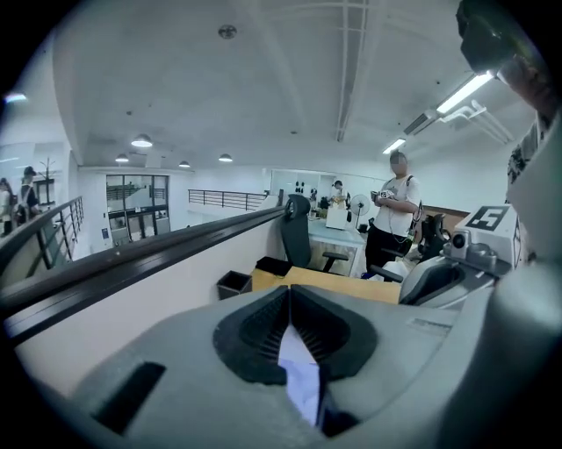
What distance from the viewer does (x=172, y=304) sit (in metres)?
0.23

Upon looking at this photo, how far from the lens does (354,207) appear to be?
4522 mm

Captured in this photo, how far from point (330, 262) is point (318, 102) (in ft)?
12.13

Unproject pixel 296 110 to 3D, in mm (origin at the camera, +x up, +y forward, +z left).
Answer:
(3027, 2977, -277)

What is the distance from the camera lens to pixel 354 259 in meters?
1.36

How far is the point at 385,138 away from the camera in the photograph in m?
3.32

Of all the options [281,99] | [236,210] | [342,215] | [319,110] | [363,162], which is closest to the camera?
[342,215]

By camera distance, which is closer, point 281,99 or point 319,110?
point 281,99

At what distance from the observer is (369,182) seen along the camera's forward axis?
14.921 feet

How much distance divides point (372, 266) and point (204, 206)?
24.013ft

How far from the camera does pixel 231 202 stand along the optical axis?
19.471 feet

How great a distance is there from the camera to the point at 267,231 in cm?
76.6

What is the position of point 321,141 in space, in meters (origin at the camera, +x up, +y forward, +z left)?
(3.120, 4.588, -1.381)

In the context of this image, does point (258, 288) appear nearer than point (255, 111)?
Yes

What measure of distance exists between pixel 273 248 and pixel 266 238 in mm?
181

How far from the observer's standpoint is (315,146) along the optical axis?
4.70 meters

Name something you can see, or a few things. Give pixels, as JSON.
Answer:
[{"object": "person", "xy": [395, 210]}, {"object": "blue cloth", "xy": [300, 373]}]

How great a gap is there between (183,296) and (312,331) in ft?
1.17
